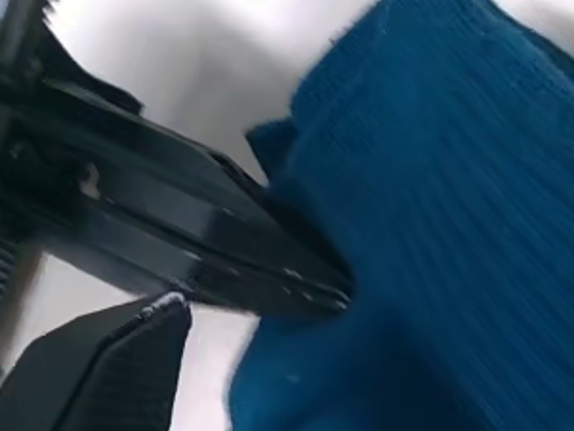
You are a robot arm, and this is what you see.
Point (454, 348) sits 0.104 m from the camera.
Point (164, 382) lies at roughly 0.093 m from the camera.
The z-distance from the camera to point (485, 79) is 0.097 m.
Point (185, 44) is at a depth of 0.235 m.
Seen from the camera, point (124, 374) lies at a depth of 0.080 m.
